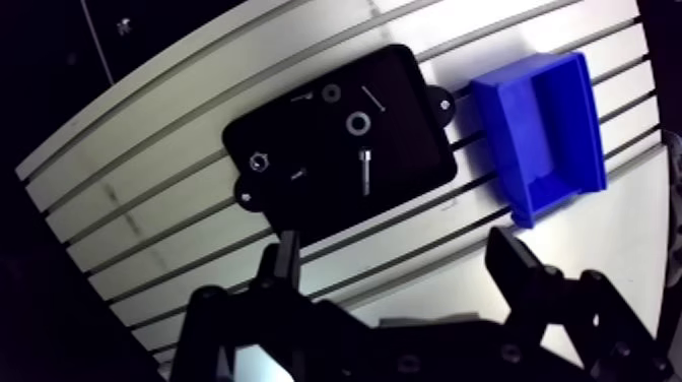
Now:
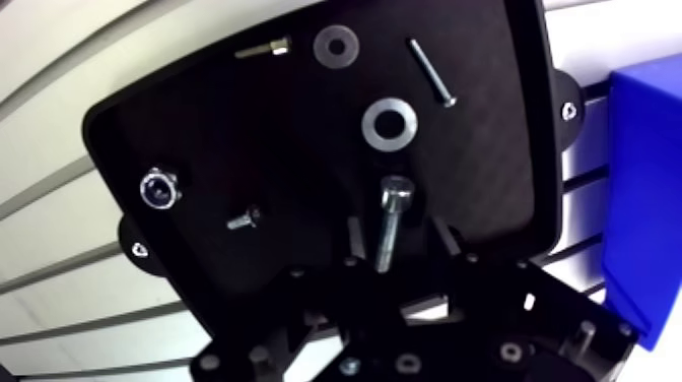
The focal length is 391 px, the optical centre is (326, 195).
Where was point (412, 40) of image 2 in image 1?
[362, 86]
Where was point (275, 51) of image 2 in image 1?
[307, 97]
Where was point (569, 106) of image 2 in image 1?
[445, 102]
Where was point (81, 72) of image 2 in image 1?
[215, 111]
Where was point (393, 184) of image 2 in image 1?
[363, 149]
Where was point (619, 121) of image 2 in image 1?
[478, 104]
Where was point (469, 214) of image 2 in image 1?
[405, 162]
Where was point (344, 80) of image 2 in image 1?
[336, 106]
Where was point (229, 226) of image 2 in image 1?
[292, 177]
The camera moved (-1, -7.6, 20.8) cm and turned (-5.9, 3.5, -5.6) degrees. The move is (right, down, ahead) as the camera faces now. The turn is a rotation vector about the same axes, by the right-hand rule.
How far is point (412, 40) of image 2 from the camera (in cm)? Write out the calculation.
In image 1: (362, 86)
Lens distortion: too large to triangulate
Depth: about 14.4 cm
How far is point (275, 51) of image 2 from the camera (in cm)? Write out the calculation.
In image 1: (307, 97)
Lens distortion: too large to triangulate
Depth: about 14.1 cm
